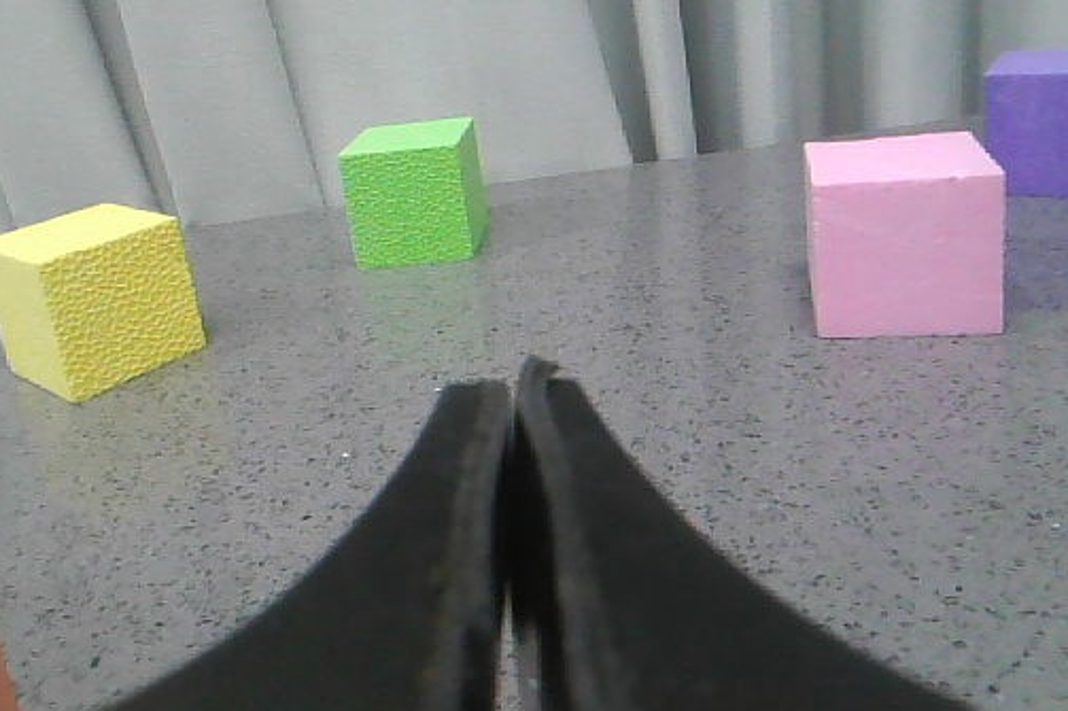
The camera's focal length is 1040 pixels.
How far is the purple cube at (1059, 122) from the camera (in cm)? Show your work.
Physical span ≈ 7.2 cm
Endpoints: (1059, 49), (1059, 196)
Apparent span = 196 - 49 = 147 px
Distance from the camera = focal length · physical span / apparent span = 1040 · 7.2 / 147 = 50.9 cm
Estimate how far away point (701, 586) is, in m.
0.074
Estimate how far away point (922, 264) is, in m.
0.367
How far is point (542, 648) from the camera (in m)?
0.084
